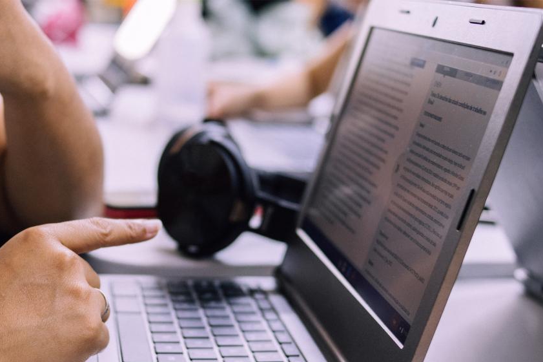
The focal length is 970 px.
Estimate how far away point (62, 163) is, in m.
0.710
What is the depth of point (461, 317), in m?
0.650
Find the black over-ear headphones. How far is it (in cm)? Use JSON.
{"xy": [220, 192], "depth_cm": 68.6}
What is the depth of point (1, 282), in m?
0.533
